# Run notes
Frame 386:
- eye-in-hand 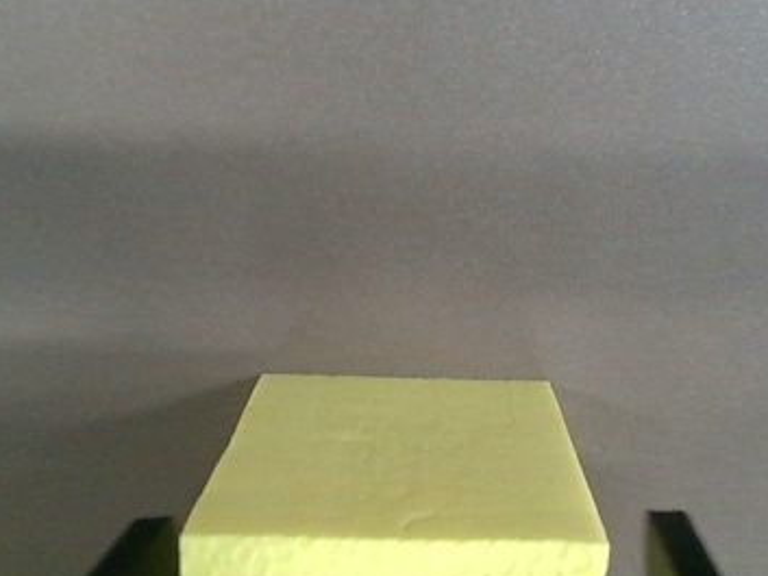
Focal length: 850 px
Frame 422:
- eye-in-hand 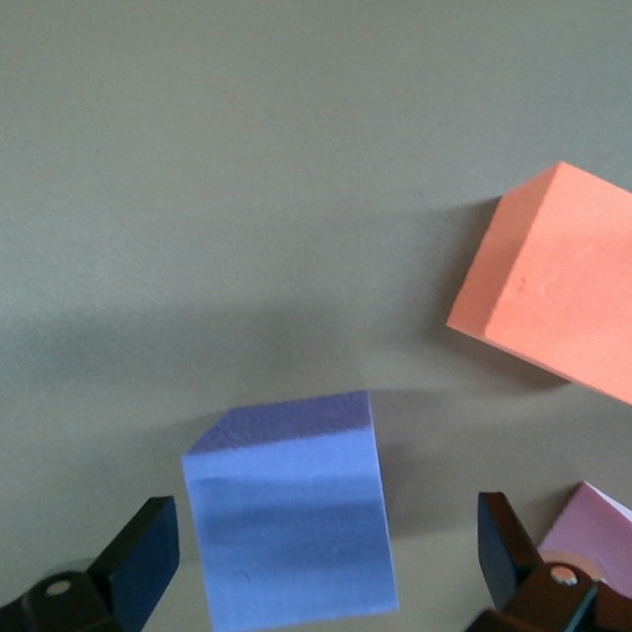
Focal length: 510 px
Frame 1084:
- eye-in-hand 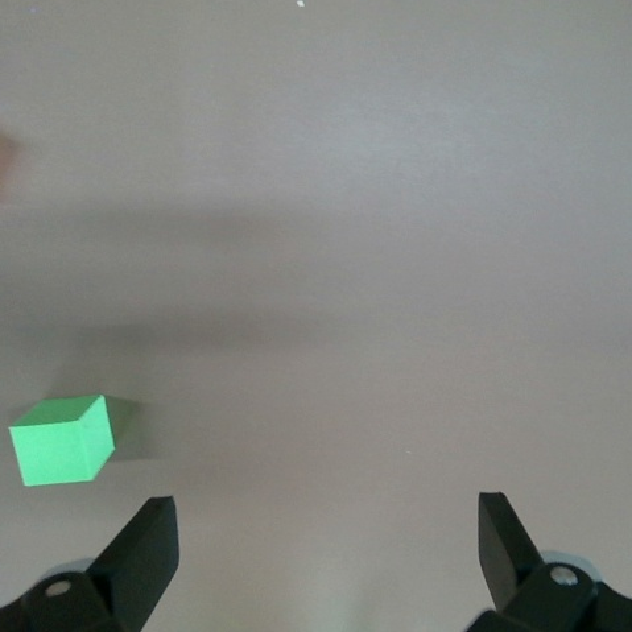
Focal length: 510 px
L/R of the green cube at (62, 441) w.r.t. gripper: left
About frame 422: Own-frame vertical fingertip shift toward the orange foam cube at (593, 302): up
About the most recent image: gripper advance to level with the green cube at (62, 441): 28.8 cm
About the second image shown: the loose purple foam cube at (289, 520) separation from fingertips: 1.3 cm
